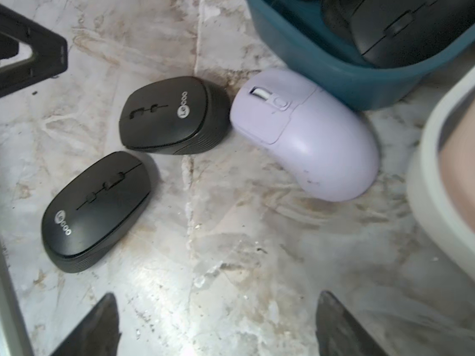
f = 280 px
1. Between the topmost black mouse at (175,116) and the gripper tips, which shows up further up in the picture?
The topmost black mouse at (175,116) is further up in the picture.
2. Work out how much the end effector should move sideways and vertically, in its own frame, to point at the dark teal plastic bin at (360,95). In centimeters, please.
The alignment correction needed for the dark teal plastic bin at (360,95) in gripper coordinates is 8.7 centimeters to the right and 3.7 centimeters up.
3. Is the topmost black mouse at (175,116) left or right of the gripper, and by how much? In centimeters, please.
About 3.4 centimeters to the left, I think.
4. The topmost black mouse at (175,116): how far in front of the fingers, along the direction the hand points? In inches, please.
Roughly 5.5 inches ahead of the tips.
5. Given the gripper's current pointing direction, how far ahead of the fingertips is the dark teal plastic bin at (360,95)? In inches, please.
Around 4.3 inches forward.
